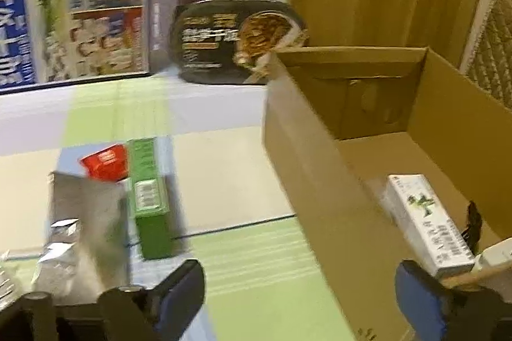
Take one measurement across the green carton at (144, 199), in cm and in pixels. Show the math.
Physical span ≈ 3.4 cm
Edge pixels: (129, 201), (168, 197)
Apparent span = √((168 - 129)² + (201 - 197)²) = 39 px
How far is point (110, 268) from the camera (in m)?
0.328
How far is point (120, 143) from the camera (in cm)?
50.4
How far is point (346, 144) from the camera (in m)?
0.559
